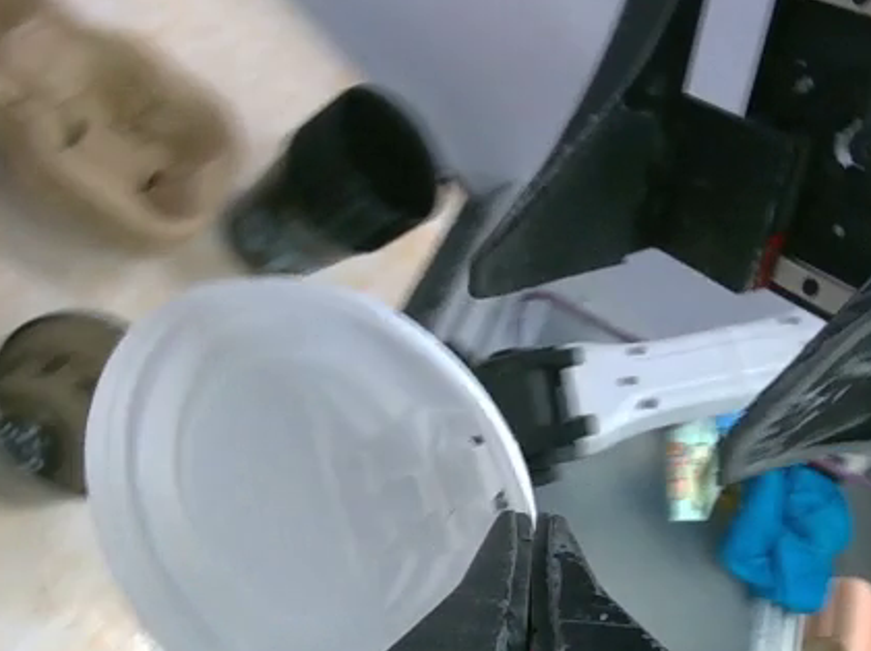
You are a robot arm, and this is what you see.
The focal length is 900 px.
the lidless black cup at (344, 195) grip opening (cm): 8.0
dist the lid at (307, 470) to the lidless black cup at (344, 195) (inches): 15.0
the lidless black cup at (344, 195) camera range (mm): 515
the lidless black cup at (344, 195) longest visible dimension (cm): 14.5
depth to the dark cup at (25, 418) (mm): 384
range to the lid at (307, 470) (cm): 16.5
